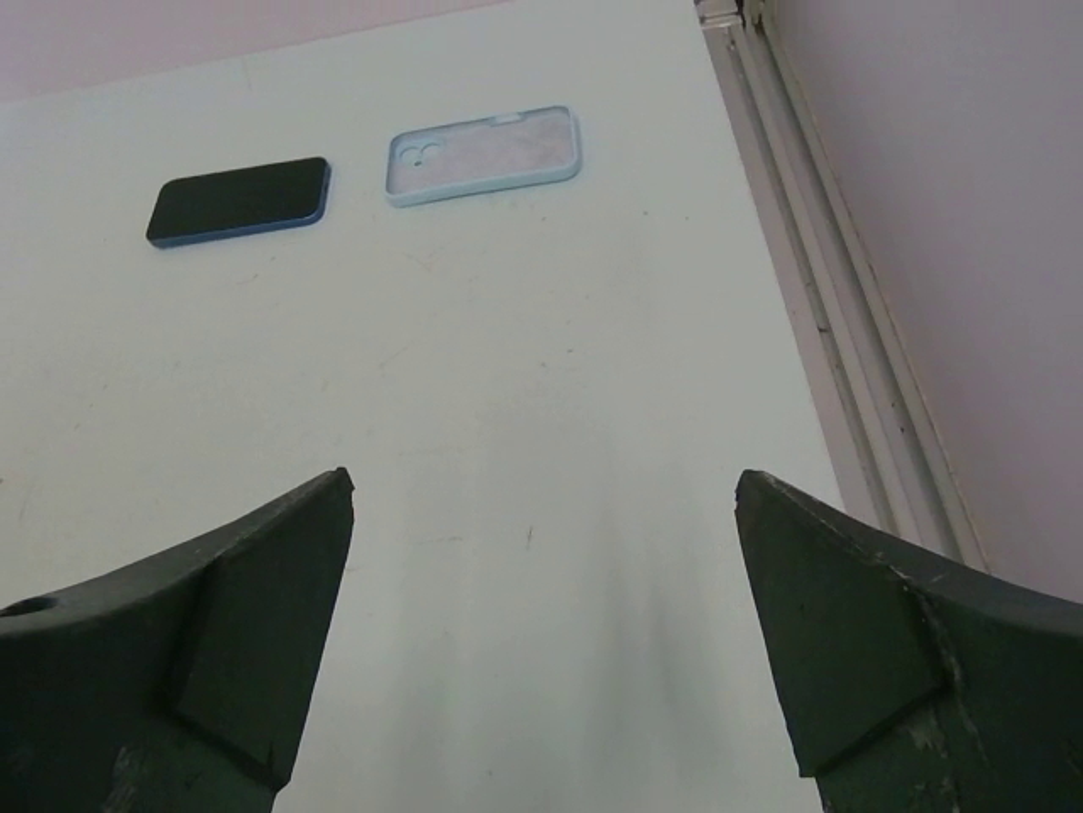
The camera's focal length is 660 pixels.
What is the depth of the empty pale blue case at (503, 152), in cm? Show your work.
Physical size ≈ 15.1 cm
Endpoints: (388, 171), (578, 140)
Size in pixels = √((578 - 388)² + (171 - 140)²) = 193 px
Distance = focal length × physical size / size in pixels = 660 × 15.1 / 193 = 51.6 cm
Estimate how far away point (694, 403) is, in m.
0.38
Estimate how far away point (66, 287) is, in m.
0.52
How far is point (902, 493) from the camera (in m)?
0.35
